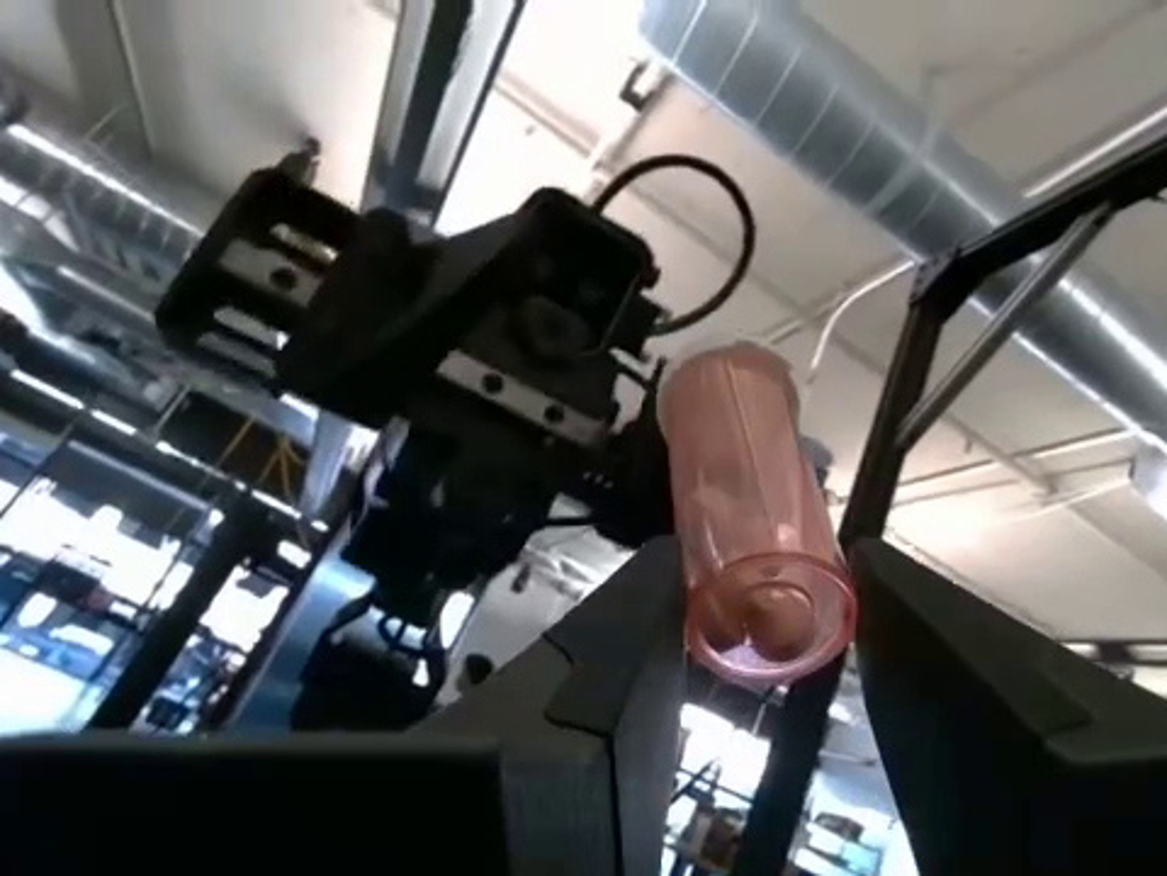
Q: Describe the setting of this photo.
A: It is an indoor, industrial-looking workspace with exposed ducts and beams overhead.
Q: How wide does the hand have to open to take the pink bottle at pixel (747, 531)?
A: about 2.2 centimetres
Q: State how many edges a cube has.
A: 12 edges
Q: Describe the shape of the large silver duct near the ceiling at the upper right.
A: It is a long, round tube.
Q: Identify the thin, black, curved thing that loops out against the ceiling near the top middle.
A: It is a cable.
